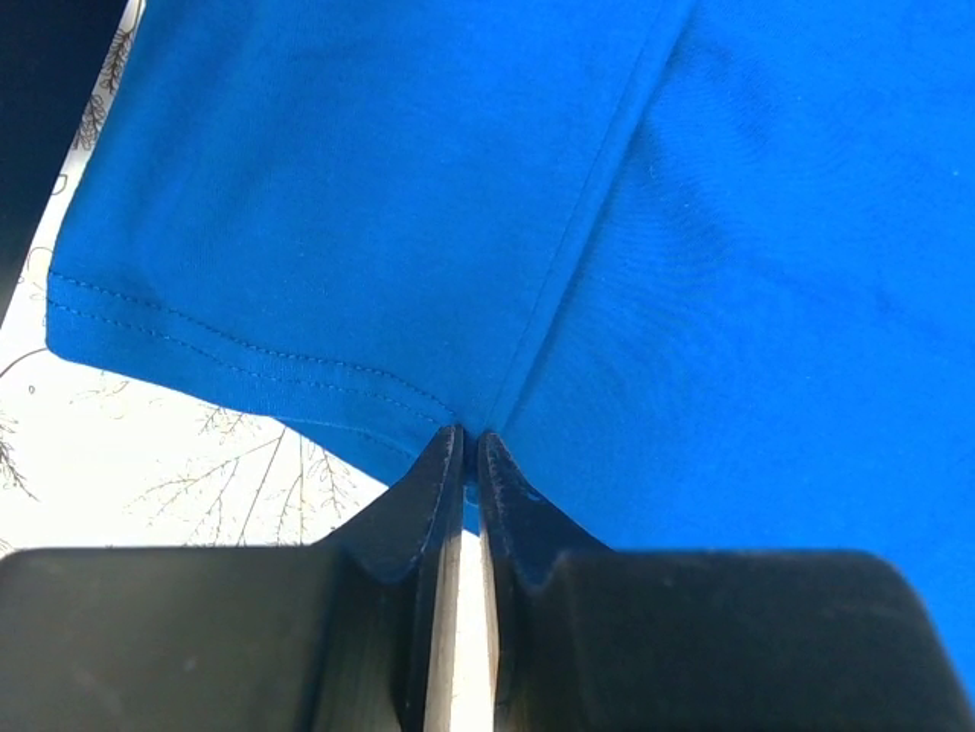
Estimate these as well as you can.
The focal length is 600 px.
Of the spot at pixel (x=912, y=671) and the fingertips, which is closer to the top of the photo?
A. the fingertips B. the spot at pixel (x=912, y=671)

A

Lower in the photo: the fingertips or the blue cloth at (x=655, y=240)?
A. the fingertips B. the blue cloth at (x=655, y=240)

A

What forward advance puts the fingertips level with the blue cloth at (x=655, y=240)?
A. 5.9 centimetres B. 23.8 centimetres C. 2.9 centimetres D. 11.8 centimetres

C

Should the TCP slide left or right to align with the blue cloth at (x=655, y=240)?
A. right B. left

A

